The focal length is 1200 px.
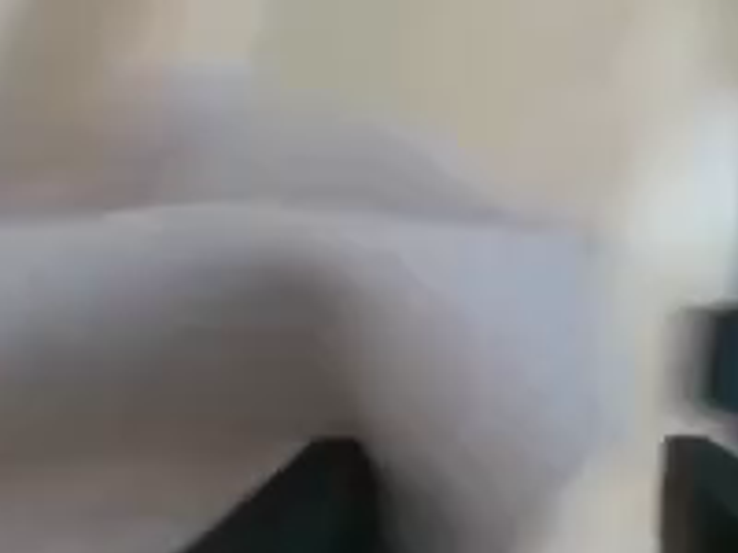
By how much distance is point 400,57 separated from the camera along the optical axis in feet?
0.857

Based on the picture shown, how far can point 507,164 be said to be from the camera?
271 millimetres

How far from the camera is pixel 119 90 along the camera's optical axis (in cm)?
22.7

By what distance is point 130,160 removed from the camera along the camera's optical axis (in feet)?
0.740

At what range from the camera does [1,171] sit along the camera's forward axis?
0.214 metres

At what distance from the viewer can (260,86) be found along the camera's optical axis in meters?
0.243

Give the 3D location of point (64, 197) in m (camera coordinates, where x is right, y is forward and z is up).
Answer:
(-0.055, 0.219, 0.014)

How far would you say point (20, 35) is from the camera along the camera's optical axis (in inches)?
8.63

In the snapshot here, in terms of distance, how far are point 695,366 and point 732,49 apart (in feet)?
0.294

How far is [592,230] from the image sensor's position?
0.281m

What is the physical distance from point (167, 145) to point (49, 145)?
22mm

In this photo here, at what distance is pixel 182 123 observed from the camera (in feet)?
0.762

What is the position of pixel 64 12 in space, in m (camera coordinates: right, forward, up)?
(-0.056, 0.225, 0.049)

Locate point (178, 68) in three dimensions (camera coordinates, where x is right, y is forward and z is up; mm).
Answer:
(-37, 234, 40)
